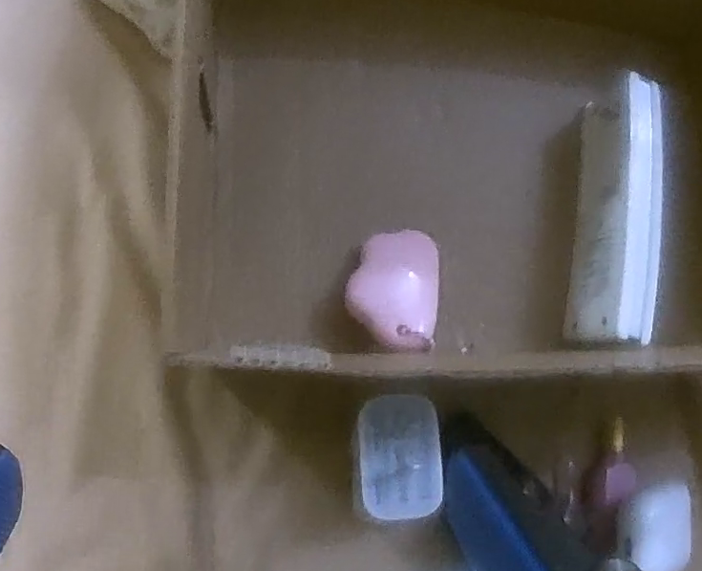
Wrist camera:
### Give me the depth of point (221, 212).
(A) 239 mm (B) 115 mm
A

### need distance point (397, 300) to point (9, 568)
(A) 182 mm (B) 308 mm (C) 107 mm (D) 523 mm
A

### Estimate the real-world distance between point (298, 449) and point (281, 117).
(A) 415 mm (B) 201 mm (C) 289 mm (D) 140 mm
D

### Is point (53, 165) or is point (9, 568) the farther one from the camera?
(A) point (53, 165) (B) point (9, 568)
A

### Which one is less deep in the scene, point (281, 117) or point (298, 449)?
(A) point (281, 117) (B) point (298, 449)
B

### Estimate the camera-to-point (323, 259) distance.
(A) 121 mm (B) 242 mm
B

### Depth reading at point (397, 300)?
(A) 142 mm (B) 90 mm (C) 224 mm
C

